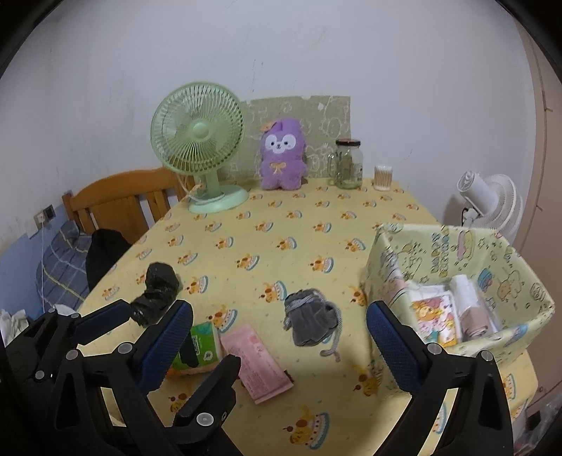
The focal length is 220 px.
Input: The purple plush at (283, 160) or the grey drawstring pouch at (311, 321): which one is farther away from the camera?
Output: purple plush
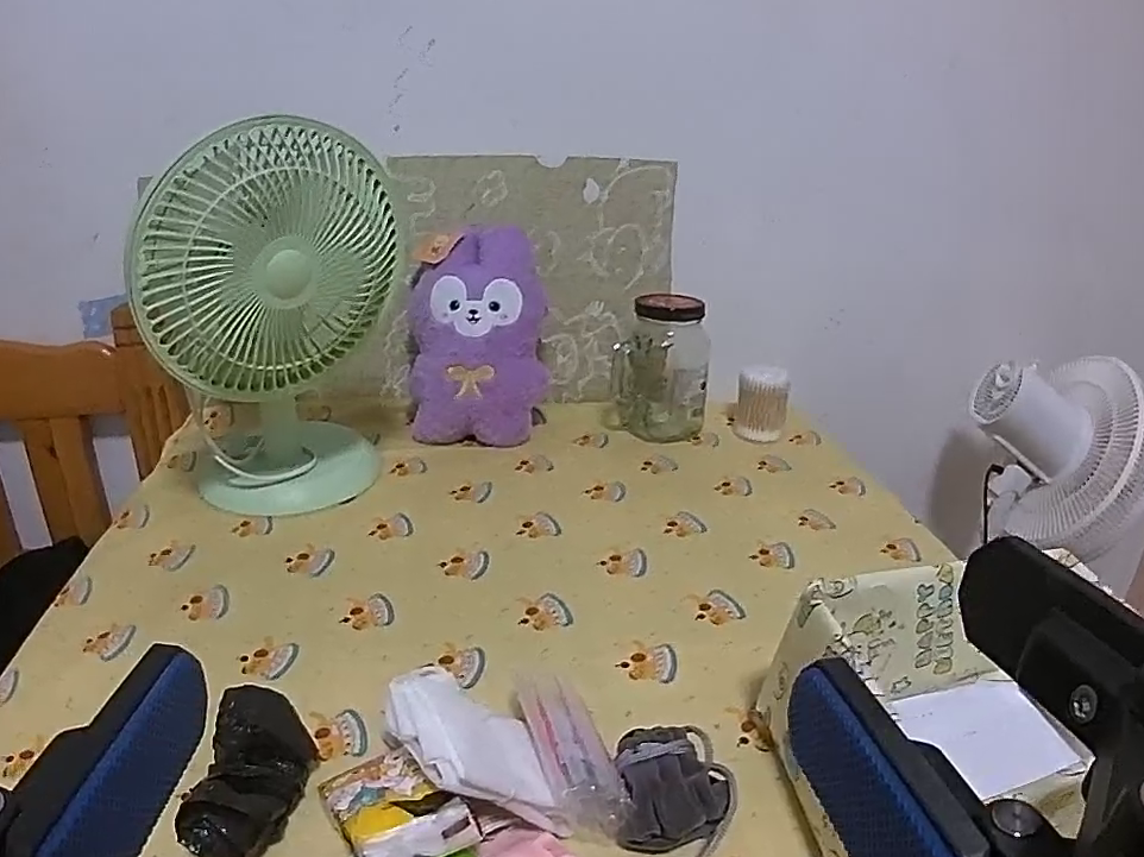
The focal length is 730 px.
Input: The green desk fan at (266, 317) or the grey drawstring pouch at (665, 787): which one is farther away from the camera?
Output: green desk fan
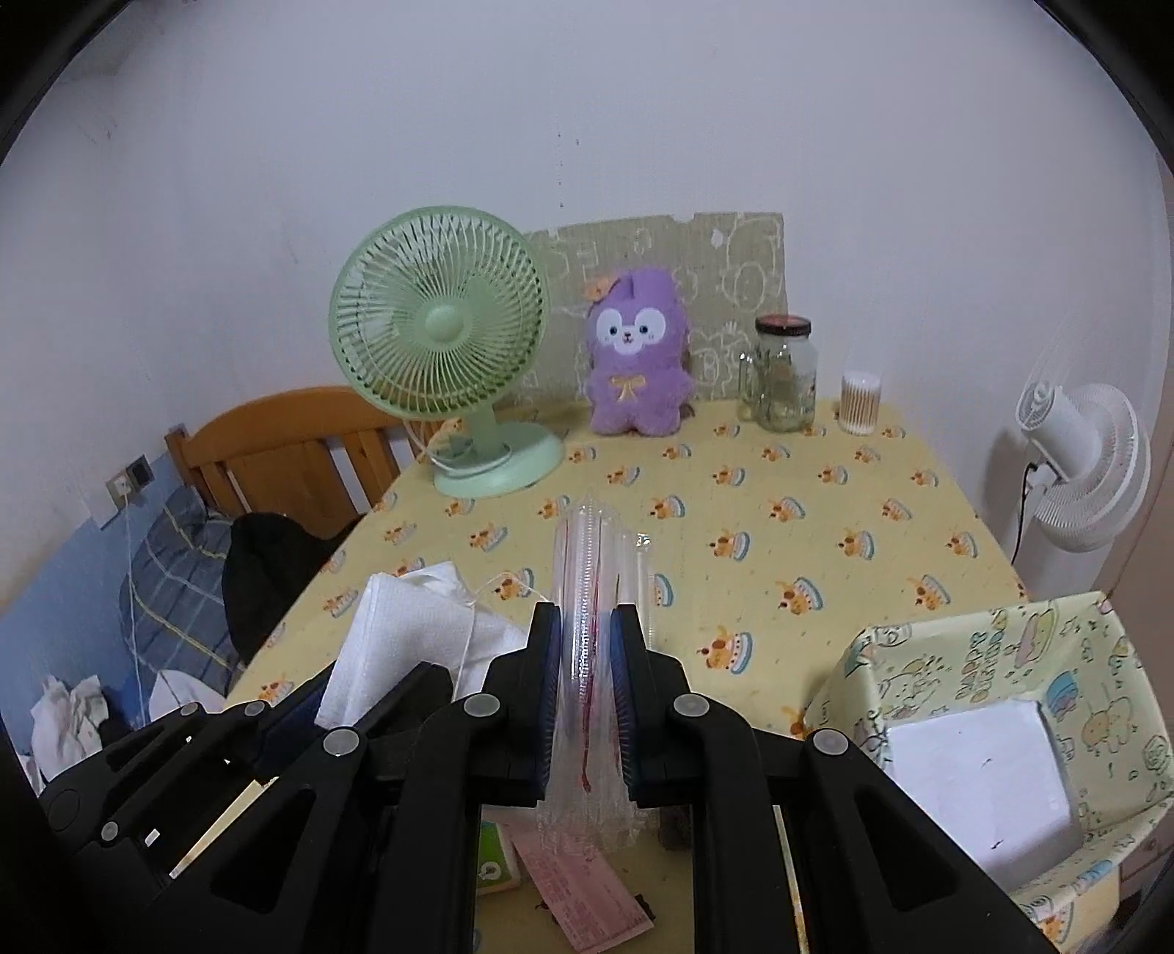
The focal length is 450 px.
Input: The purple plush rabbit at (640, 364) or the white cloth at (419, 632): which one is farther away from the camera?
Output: purple plush rabbit
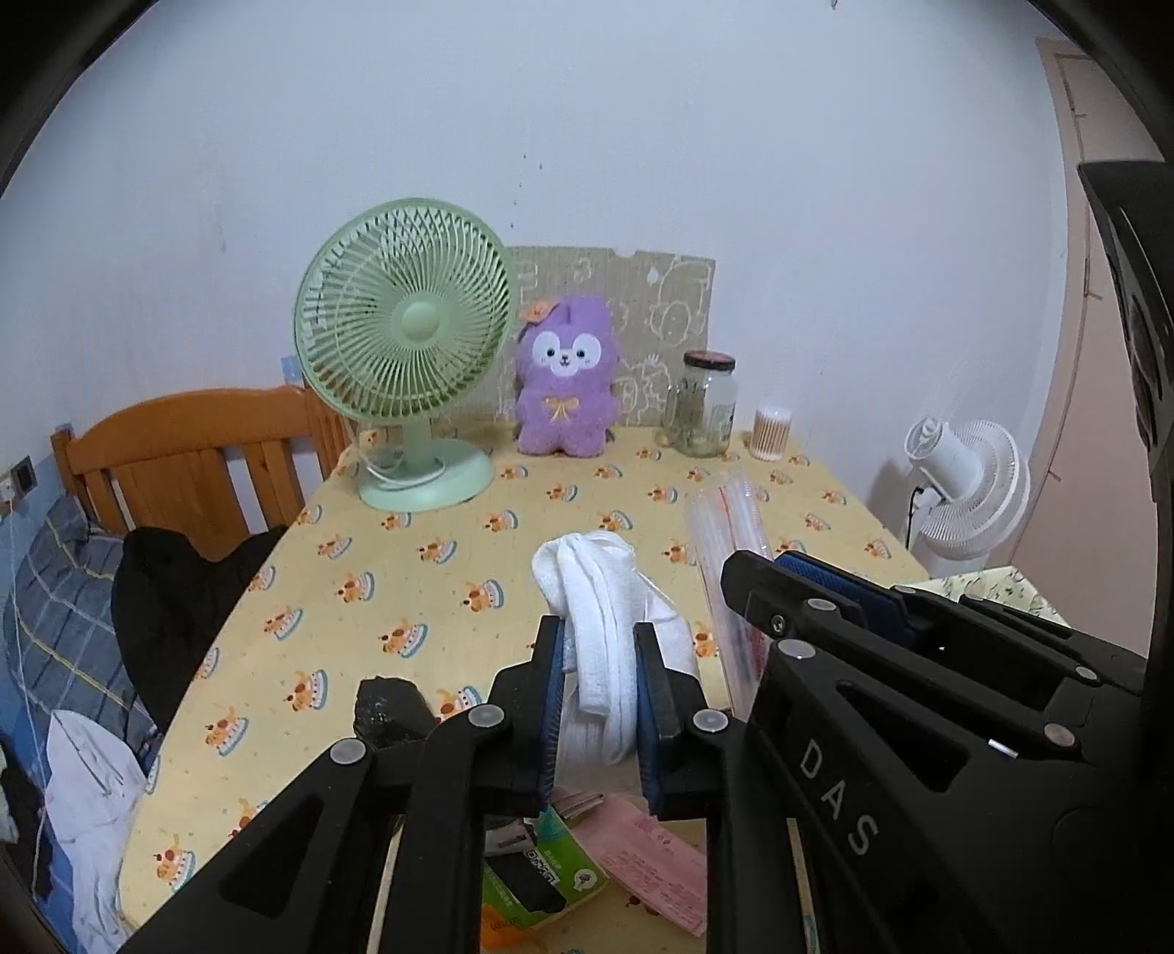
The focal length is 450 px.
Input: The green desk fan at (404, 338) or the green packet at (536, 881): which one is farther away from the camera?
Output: green desk fan
